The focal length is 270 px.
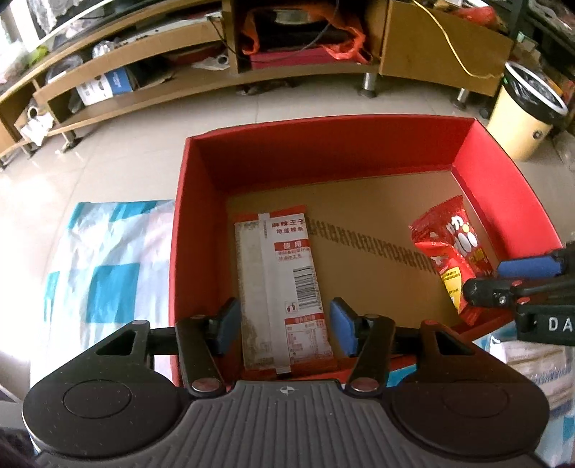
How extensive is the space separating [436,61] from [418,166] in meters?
0.584

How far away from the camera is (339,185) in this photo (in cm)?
24.8

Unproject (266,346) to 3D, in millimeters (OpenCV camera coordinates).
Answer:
(-15, 71, 178)

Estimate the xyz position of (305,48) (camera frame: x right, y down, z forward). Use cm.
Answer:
(4.9, -52.9, 59.0)

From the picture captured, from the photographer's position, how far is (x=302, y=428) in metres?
0.046

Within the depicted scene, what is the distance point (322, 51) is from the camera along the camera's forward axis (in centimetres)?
59.2

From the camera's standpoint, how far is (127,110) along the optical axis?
2.091 ft

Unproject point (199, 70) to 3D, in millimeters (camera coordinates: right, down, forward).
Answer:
(-273, -538, 680)

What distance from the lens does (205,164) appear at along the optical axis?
0.215m

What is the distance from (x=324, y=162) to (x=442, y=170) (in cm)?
14.1

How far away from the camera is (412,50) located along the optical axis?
52.6 cm

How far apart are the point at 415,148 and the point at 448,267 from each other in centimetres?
12.9

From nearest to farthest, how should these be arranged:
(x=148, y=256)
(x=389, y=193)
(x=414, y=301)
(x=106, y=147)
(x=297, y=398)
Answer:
(x=297, y=398), (x=414, y=301), (x=148, y=256), (x=389, y=193), (x=106, y=147)

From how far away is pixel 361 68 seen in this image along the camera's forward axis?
0.635 metres

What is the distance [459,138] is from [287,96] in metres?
0.668

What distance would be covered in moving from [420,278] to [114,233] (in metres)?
0.288

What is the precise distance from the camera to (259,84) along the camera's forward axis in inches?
29.67

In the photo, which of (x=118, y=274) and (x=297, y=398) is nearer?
(x=297, y=398)

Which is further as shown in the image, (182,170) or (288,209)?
(288,209)

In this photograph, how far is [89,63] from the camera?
18.53 inches

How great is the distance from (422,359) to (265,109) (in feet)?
2.619

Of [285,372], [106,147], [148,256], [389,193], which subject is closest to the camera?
[285,372]

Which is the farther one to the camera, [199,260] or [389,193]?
[389,193]
